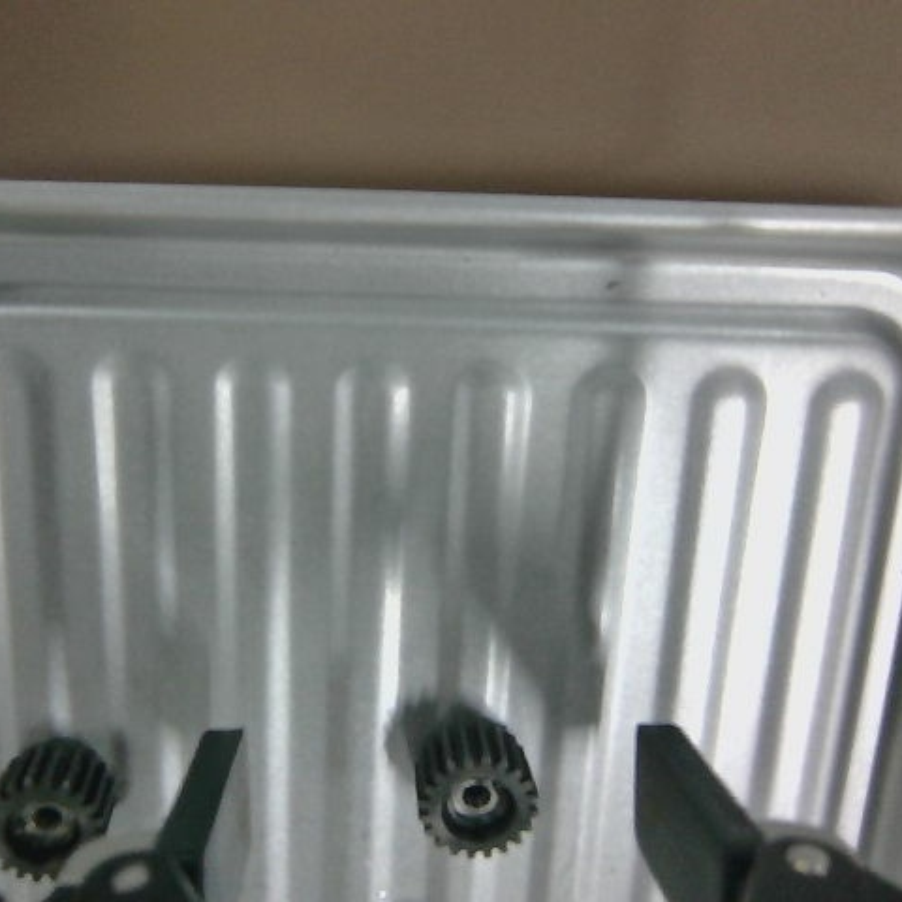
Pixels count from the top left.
fingertip-to-small black toothed bearing gear seen at (51, 803) distance:
7 centimeters.
